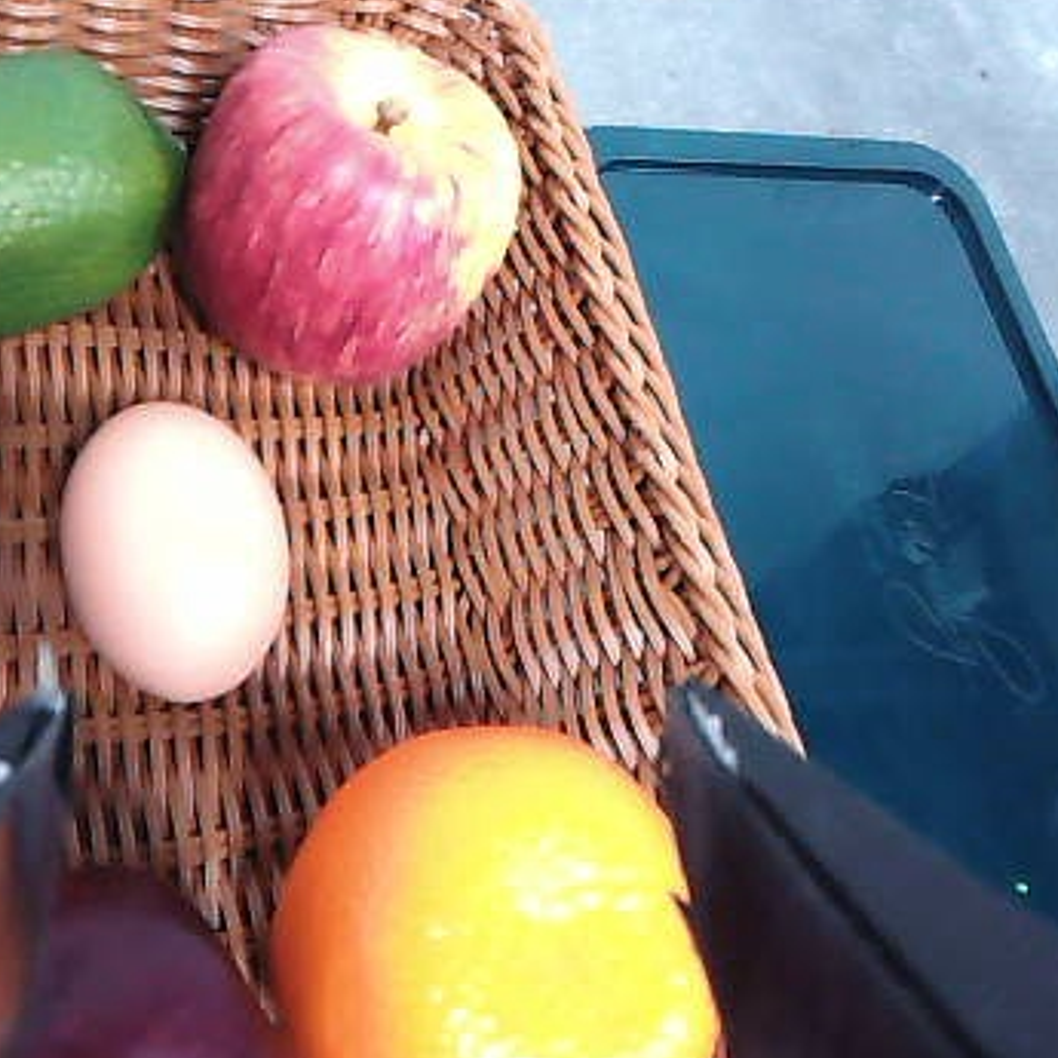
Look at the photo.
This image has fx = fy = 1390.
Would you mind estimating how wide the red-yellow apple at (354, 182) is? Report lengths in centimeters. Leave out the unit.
6.6
